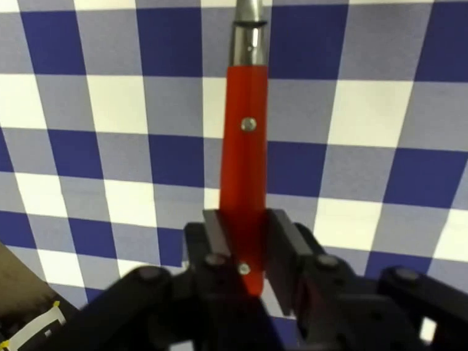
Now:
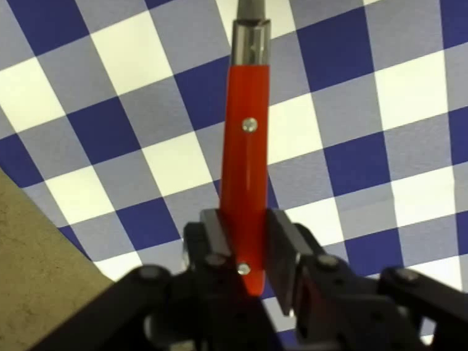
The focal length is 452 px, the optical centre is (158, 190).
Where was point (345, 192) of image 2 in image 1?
[161, 184]
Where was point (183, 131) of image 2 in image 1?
[23, 72]
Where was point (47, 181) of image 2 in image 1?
out of view
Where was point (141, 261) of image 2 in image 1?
out of view
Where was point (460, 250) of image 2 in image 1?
hidden
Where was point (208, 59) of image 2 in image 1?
[50, 10]
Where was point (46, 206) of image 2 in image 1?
out of view
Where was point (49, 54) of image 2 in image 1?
out of view
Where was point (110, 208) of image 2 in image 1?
out of view
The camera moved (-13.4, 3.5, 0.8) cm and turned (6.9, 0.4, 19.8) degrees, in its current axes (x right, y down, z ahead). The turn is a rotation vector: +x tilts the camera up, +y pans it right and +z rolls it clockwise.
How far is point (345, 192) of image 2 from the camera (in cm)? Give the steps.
In image 1: (161, 184)
Lens distortion: small
Without the rotation = (161, 184) rotated by (-6.9, -0.4, -19.8) degrees = (165, 237)
Disparity in x = 165 - 345 = -180 px
Pixels from centre = 165 - 158 = 7 px
Depth = (focal length × move right - pixels from centre × move ahead) / disparity = (452 × (-13.4) - 7 × 0.8) / (-180) = (-6056.8 - 5.6) / (-180) = -6062.4 / (-180) = 33.7 cm
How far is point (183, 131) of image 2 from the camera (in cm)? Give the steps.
In image 1: (23, 72)
Lens distortion: small
Without the rotation = (23, 72) rotated by (-6.9, -0.4, -19.8) degrees = (0, 179)
Disparity in x = 0 - 183 = -183 px
Pixels from centre = 0 - 158 = -158 px
Depth = (focal length × move right - pixels from centre × move ahead) / disparity = (452 × (-13.4) - (-158) × 0.8) / (-183) = (-6056.8 - (-126.4)) / (-183) = -5930.4 / (-183) = 32.4 cm
